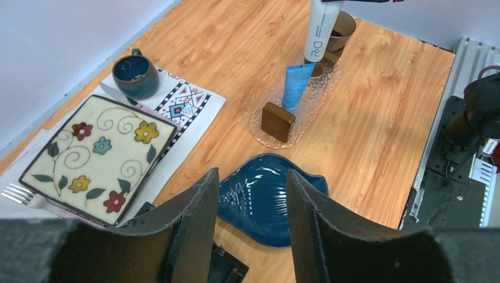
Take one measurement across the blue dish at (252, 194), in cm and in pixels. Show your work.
Real span ≈ 14.7 cm
Opposite edges: (245, 233), (291, 162)
Span in pixels = √((291 − 245)² + (233 − 162)²) = 85 px
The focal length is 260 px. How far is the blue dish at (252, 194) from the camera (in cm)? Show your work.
Distance = focal length × real span / span in pixels = 260 × 14.7 / 85 = 45.0 cm
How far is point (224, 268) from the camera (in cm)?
36.9
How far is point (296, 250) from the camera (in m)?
0.11
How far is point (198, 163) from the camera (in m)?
0.49
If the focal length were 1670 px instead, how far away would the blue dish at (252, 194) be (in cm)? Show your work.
Distance = focal length × real span / span in pixels = 1670 × 14.7 / 85 = 288.8 cm
